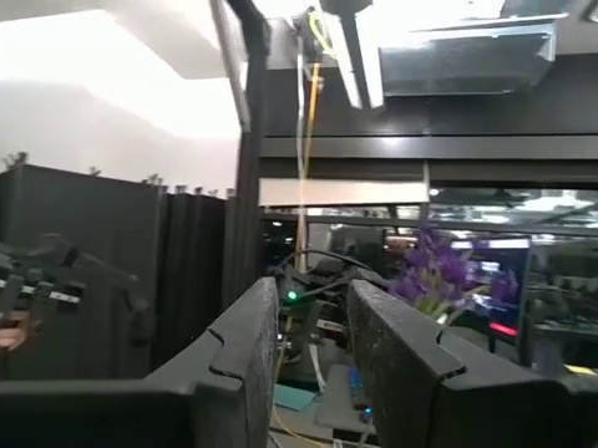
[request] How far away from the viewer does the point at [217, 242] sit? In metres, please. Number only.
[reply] 3.064
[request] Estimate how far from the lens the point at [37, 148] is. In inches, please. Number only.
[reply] 106.2
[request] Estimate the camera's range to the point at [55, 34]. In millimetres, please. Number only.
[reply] 2839
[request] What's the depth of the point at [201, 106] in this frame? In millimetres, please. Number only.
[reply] 3297
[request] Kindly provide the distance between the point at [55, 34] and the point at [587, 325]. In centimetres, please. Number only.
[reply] 450.6
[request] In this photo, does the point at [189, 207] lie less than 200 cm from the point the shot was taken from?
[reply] No.
